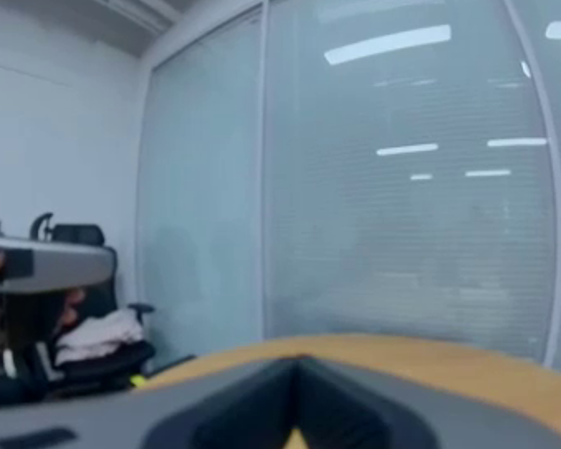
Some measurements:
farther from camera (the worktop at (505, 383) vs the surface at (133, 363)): The surface at (133, 363)
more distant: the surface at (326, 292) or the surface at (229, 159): The surface at (229, 159)
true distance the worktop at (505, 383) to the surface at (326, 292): 25 inches
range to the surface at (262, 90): 43 inches
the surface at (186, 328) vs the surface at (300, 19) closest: The surface at (300, 19)
